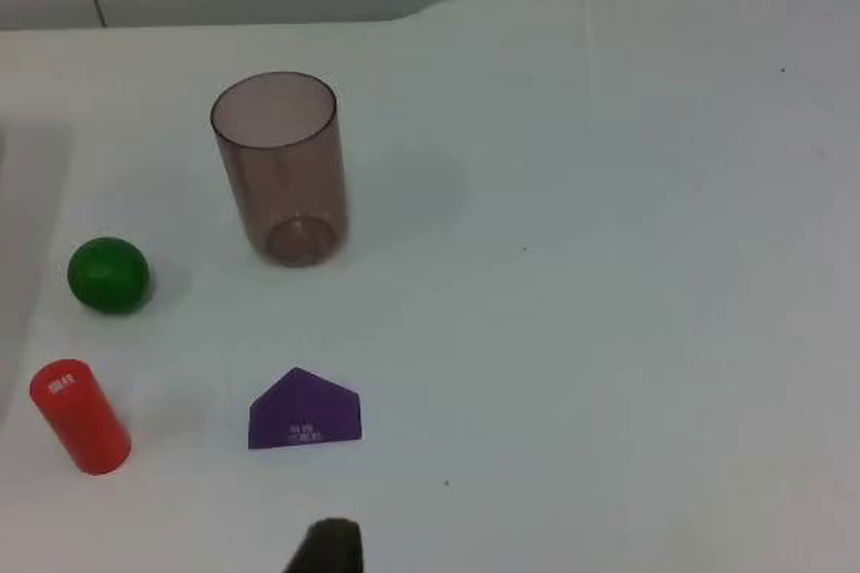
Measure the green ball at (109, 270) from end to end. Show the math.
Real size ≈ 4.3 cm
Endpoints: (109, 238), (109, 313)
Size in the image = 313 − 238 = 75 px
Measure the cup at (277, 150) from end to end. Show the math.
Real size ≈ 11.1 cm
Endpoints: (270, 72), (288, 266)
Size in the image = √((288 − 270)² + (266 − 72)²) = 195 px
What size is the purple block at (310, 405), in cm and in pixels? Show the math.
Real size ≈ 5.7 cm
Endpoints: (250, 411), (357, 401)
Size in the image = √((357 − 250)² + (411 − 401)²) = 107 px
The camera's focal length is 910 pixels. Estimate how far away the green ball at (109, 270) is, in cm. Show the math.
Depth = focal length × real size ÷ size in the image = 910 × 4.3 ÷ 75 = 52.2 cm
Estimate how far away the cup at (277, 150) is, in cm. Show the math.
Depth = focal length × real size ÷ size in the image = 910 × 11.1 ÷ 195 = 51.8 cm
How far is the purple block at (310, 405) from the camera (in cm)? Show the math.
Depth = focal length × real size ÷ size in the image = 910 × 5.7 ÷ 107 = 48.5 cm
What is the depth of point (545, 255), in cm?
55.1
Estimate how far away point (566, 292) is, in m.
0.530
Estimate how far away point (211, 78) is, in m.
0.699
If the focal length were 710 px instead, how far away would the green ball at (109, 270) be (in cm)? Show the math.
Depth = focal length × real size ÷ size in the image = 710 × 4.3 ÷ 75 = 40.7 cm
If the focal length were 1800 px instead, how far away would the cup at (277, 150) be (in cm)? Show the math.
Depth = focal length × real size ÷ size in the image = 1800 × 11.1 ÷ 195 = 102.5 cm
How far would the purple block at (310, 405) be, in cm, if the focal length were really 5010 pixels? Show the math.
Depth = focal length × real size ÷ size in the image = 5010 × 5.7 ÷ 107 = 266.9 cm
